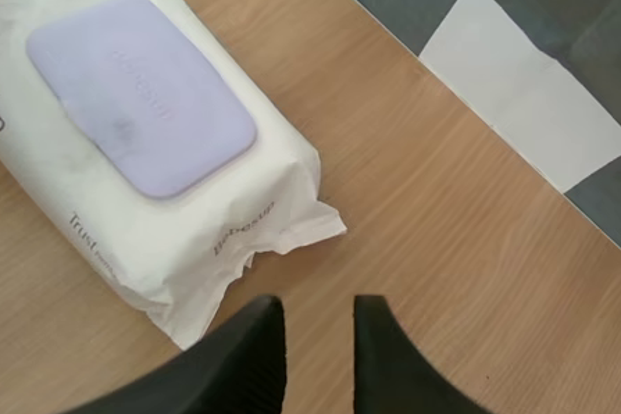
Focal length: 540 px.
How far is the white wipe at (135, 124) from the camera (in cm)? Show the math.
True span: about 12.0 cm
Endpoints: (42, 207), (221, 49)
Span in the image = sqrt((221 - 42)^2 + (207 - 49)^2) = 239 px
Depth = focal length * true span / span in the image = 540 * 12.0 / 239 = 27.1 cm
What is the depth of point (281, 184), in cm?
28.3
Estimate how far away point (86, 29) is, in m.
0.27
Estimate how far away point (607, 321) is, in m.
0.38
